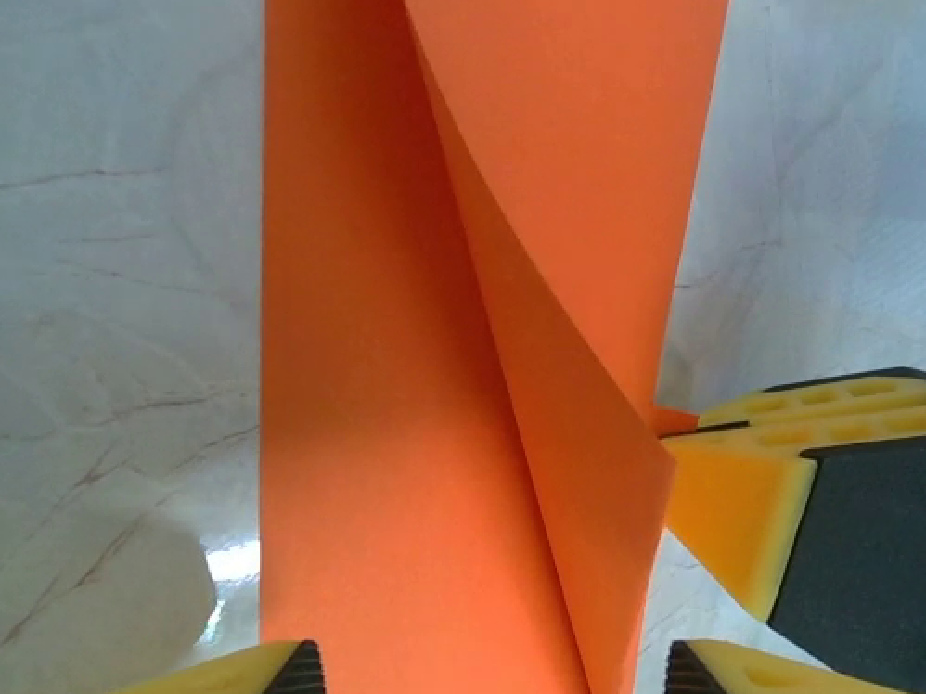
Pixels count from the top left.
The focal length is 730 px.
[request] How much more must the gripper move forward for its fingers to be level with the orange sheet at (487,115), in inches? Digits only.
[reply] 1.9
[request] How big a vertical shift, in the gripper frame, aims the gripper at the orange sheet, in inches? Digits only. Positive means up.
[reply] +2.5
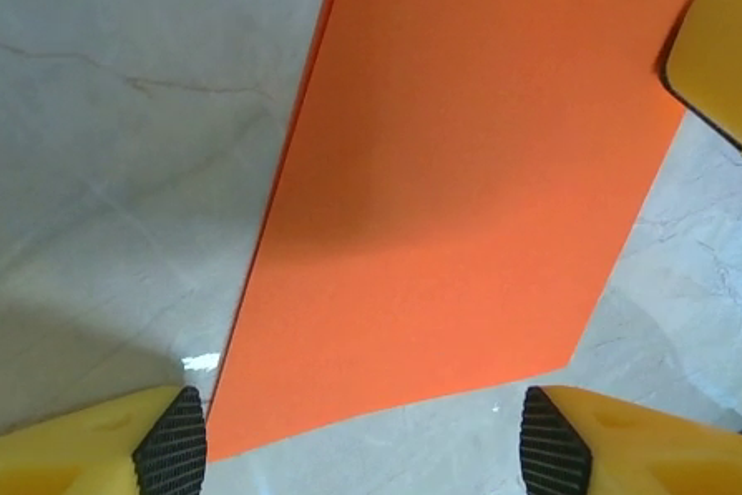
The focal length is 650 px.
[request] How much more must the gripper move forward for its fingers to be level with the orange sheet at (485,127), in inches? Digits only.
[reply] 1.1
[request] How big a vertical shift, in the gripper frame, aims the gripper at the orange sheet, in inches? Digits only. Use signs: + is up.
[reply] +1.3
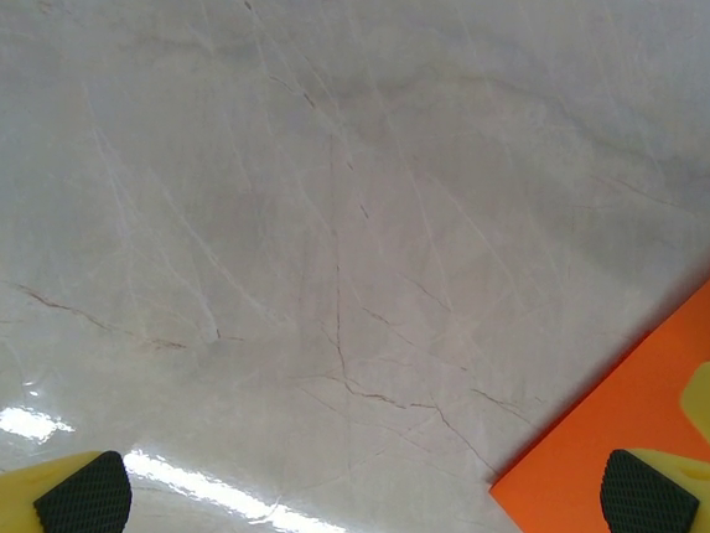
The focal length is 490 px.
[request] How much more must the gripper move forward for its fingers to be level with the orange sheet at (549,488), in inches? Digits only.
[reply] 2.9
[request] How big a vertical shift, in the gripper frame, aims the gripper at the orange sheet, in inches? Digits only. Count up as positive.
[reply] -3.4
